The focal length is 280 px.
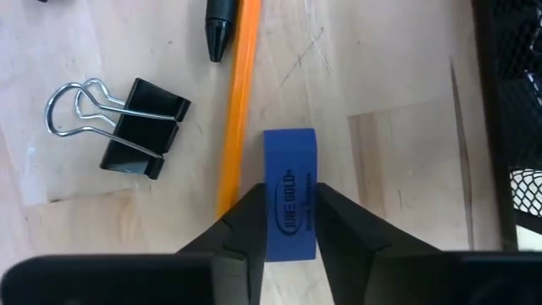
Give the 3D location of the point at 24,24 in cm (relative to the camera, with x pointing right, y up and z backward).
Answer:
(-8.2, 4.3, -9.1)

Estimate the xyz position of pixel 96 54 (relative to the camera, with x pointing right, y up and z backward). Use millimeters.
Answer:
(-59, 33, -93)

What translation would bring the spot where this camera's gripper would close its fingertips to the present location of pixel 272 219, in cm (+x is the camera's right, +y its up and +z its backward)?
(-1.0, -0.4, 1.7)

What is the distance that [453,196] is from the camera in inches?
4.20

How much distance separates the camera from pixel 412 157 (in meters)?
0.104

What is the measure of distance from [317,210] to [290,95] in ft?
0.136

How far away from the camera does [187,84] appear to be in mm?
96

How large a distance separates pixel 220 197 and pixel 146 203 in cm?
2.8

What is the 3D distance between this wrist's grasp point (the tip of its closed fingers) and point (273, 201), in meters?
0.020

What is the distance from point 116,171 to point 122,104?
0.077 feet

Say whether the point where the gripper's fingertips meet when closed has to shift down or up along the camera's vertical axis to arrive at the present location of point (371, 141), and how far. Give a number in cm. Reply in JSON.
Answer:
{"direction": "up", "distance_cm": 2.3}

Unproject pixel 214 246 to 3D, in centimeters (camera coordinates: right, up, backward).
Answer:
(-1.2, -2.1, -6.0)

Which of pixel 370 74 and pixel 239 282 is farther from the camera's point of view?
pixel 370 74

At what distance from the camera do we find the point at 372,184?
0.104 m

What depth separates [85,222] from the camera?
0.100 meters

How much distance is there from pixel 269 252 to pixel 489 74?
0.336 feet

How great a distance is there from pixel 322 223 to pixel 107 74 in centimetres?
8.9

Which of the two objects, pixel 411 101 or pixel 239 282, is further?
pixel 411 101

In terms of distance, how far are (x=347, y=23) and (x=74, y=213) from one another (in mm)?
120

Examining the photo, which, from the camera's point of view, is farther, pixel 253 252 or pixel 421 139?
pixel 421 139

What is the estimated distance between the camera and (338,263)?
0.079 meters

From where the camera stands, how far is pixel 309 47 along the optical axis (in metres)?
0.097

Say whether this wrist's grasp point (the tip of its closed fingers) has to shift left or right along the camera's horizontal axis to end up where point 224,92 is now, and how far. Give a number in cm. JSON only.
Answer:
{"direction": "left", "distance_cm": 2.6}

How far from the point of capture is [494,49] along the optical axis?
0.098 metres

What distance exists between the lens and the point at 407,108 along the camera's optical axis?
0.102 metres
